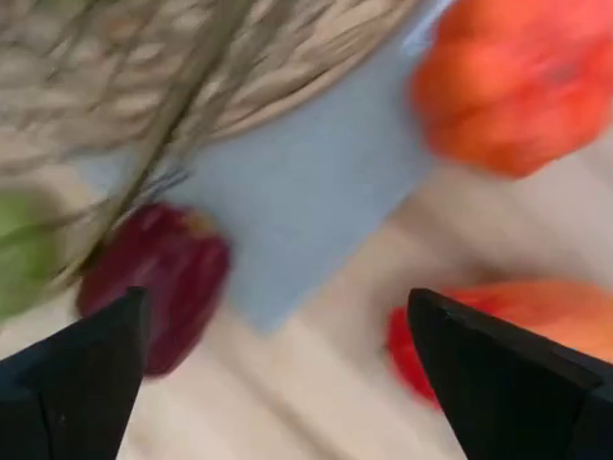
Q: If the image were rotated a full 360 degrees, which side would the red-orange fruit seen at (567, 317) be on, left or right?
A: right
Q: If I push the red-orange fruit seen at (567, 317) from its left side, will it move away from the centre or toward the centre of the photo?
A: away from the centre
Q: To crop the red-orange fruit seen at (567, 317) out of the photo while keeping the orange fruit seen at (517, 83), which edge should you trim from: bottom or top?
A: bottom
